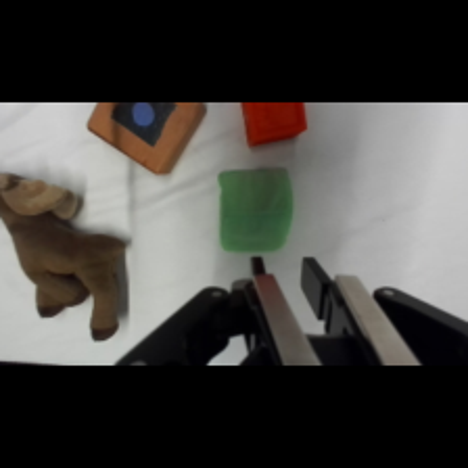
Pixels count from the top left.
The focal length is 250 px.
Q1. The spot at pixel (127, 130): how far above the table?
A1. 0.037 m

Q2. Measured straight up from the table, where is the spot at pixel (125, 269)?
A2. 0.000 m

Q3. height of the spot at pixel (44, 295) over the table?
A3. 0.026 m

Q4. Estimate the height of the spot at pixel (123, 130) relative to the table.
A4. 0.037 m

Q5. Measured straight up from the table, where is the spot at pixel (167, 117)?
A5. 0.038 m

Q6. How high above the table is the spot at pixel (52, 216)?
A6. 0.028 m

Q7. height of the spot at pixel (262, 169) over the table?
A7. 0.000 m

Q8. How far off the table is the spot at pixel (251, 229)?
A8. 0.040 m

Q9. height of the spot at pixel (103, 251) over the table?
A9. 0.035 m

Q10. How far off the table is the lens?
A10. 0.318 m

